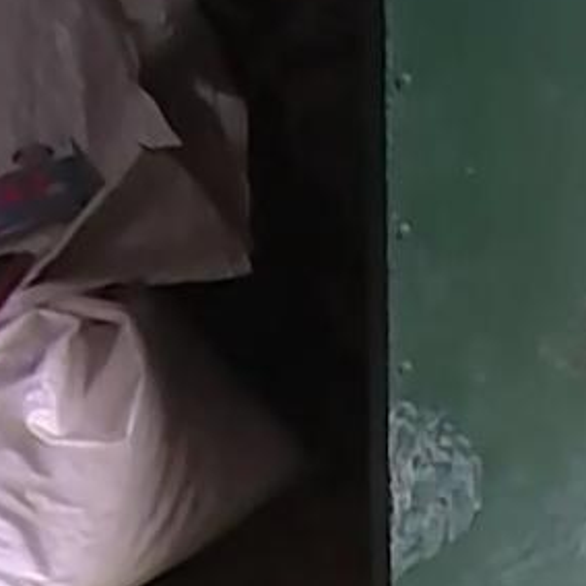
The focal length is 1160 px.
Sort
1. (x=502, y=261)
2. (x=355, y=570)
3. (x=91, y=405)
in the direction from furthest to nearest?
(x=355, y=570), (x=91, y=405), (x=502, y=261)

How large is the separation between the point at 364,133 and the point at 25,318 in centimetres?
41.7

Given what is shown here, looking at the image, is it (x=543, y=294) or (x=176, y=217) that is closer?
(x=543, y=294)

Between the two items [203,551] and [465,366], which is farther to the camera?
[203,551]

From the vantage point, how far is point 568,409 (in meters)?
0.77

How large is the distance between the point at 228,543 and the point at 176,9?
49.0 cm

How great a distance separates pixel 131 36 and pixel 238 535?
465mm

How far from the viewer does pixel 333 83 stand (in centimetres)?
117.5

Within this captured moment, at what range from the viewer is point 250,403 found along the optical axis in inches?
45.66

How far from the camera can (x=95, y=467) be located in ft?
2.88

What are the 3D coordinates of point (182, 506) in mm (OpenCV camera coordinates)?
(-96, 185, 991)

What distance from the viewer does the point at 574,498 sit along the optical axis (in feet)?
2.67

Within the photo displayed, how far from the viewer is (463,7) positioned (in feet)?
2.74

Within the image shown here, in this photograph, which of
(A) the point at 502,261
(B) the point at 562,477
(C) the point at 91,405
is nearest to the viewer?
(A) the point at 502,261

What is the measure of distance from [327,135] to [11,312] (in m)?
0.45

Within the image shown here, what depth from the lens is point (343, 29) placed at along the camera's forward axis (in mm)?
1092

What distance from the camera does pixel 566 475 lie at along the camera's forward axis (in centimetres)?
80.0

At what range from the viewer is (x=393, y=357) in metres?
0.71

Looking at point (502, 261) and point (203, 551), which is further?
point (203, 551)

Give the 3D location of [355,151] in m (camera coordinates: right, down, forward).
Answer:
(0.066, -0.147, 1.215)

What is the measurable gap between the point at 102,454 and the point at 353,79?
45.7 centimetres

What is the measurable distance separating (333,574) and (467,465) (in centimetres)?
33.7

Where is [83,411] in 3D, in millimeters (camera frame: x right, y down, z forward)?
(-166, 94, 911)
